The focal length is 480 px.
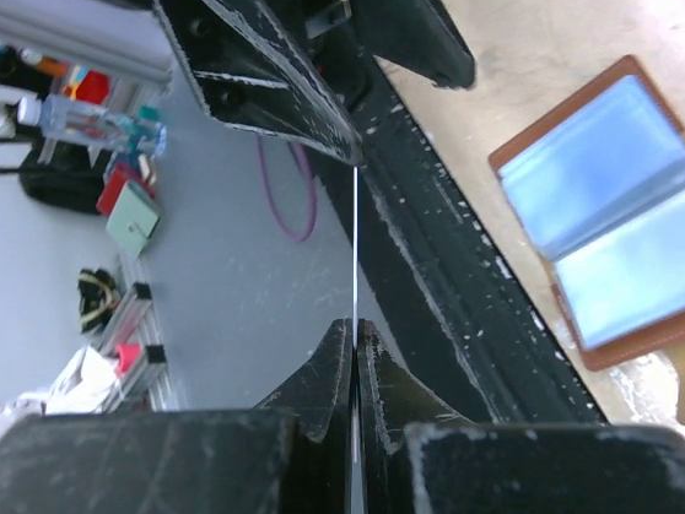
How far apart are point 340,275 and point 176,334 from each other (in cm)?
35.0

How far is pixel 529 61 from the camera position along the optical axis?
0.325 meters

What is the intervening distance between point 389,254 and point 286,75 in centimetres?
24.4

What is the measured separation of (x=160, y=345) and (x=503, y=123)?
584mm

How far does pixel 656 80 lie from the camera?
0.873 feet

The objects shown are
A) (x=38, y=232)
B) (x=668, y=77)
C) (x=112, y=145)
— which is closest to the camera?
(x=668, y=77)

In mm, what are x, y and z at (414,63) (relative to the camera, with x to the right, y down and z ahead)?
(30, -81, 203)

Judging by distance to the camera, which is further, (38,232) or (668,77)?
(38,232)

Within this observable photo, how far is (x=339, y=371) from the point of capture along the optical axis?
97 millimetres

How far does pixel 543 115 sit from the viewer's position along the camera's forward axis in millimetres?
306

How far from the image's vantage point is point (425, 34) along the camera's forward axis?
0.616 ft

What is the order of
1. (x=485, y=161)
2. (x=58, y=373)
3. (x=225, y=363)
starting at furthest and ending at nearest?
(x=58, y=373), (x=225, y=363), (x=485, y=161)

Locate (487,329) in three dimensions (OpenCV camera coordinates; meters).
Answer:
(0.101, 0.051, 0.332)

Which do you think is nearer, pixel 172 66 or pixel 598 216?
pixel 598 216

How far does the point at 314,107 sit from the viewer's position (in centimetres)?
17.0

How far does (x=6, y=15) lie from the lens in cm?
58.4

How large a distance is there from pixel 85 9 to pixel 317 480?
0.786 m

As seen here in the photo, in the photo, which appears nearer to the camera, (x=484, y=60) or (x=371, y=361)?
(x=371, y=361)

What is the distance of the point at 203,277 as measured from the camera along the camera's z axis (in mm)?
634

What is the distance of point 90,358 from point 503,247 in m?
0.779

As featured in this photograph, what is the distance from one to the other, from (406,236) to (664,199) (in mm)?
186

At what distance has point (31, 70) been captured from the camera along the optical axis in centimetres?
130.0

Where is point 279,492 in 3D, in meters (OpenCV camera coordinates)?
(-0.005, 0.017, 0.034)
